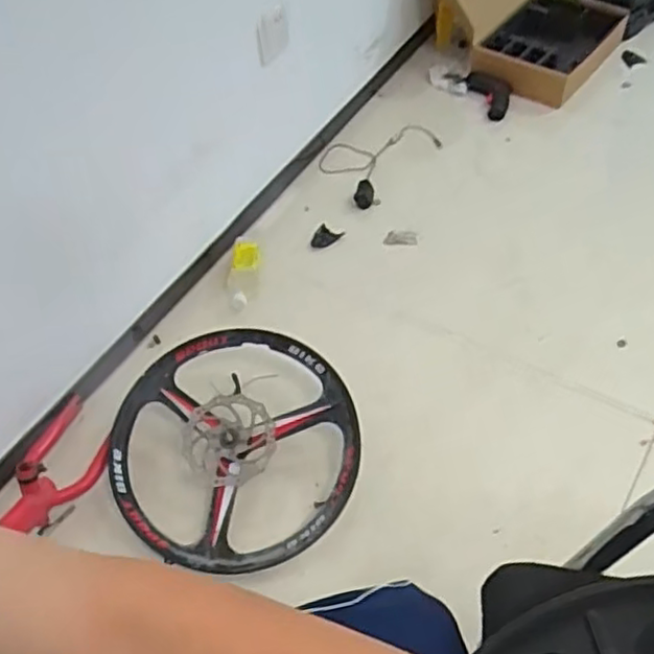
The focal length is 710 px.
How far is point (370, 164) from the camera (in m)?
1.652
